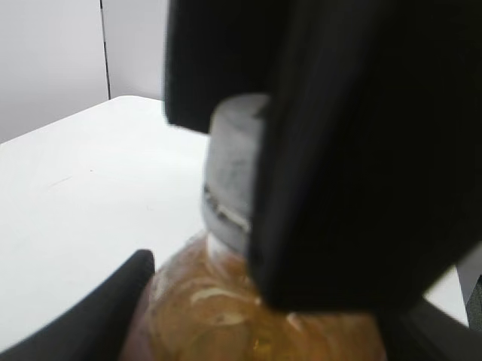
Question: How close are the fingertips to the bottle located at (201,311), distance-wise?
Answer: 4.7 cm in a straight line.

